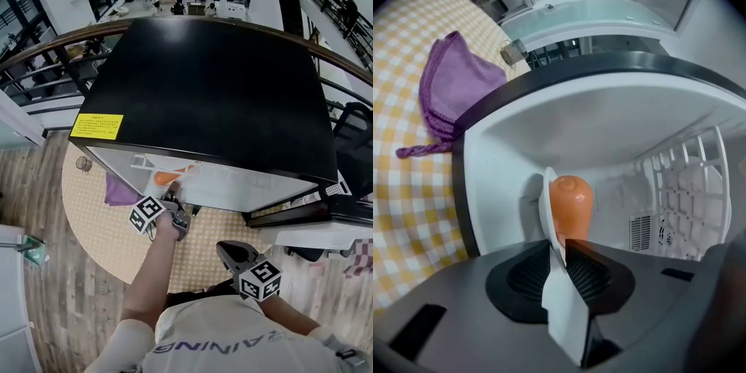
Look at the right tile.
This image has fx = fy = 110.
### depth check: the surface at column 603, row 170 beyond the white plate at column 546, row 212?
Yes

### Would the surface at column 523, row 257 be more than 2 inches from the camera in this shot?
Yes

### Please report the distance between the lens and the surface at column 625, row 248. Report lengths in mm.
193 millimeters

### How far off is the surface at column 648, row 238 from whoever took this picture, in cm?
18.2 centimeters

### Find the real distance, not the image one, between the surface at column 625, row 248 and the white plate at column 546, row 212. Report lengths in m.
0.207 meters

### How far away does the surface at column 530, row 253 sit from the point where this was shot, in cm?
7.4 centimeters

